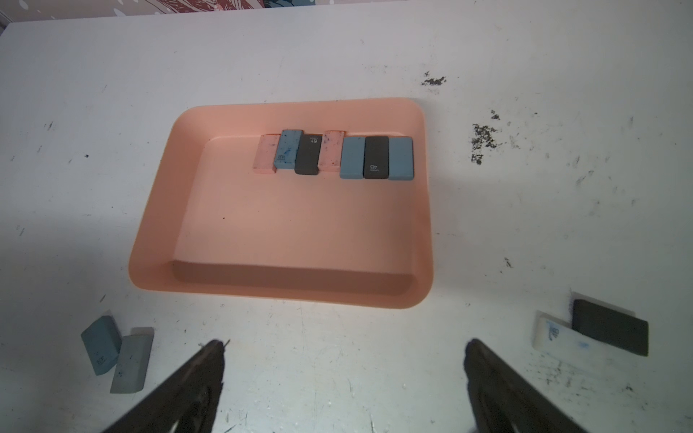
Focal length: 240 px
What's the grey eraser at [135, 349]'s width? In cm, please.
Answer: Roughly 2.8 cm
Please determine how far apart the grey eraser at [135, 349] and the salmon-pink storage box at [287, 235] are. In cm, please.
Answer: Roughly 17.0 cm
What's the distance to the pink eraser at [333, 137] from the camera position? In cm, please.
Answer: Roughly 27.4 cm
